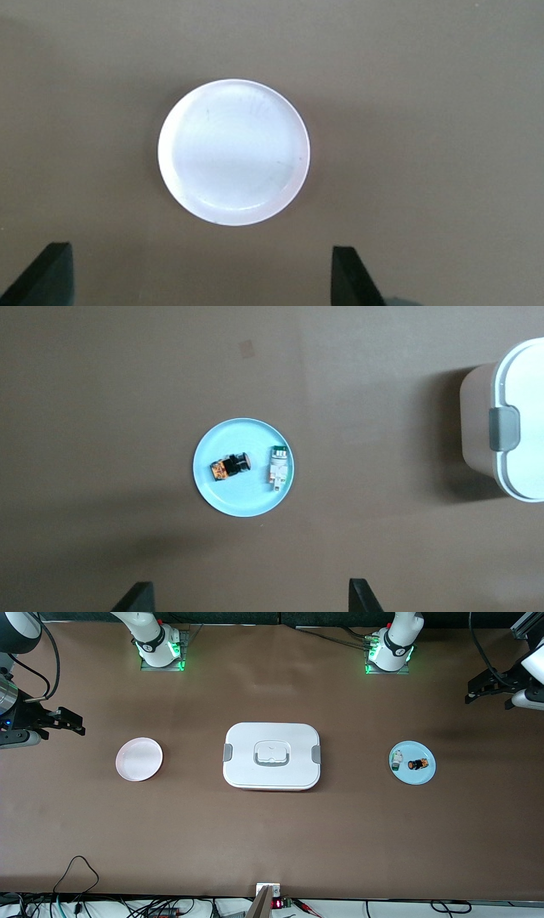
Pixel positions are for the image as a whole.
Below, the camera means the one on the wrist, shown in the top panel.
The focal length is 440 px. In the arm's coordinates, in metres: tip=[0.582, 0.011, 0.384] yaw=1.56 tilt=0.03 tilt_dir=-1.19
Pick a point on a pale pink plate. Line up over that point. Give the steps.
Pale pink plate: pixel (233, 151)
Where the gripper would land: (233, 104)
Error right in the image ≈ -0.001 m
Error up in the image ≈ -0.059 m
Image right, in the arm's axes = (cos(yaw), sin(yaw)) = (cos(1.56), sin(1.56)) = (0.011, 1.000)
Image up, in the arm's axes = (-sin(yaw), cos(yaw)) = (-1.000, 0.011)
Move = error right × image right + error up × image up = -0.001 × (0.011, 1.000) + (-0.059) × (-1.000, 0.011) = (0.059, -0.002) m
Goal = tip + move = (0.582, 0.011) + (0.059, -0.002) = (0.641, 0.009) m
Length of the move = √(0.059² + (-0.002)²) = 0.059 m
Lined up before moving (within 0.02 m)? 0.059 ≥ 0.02, so no
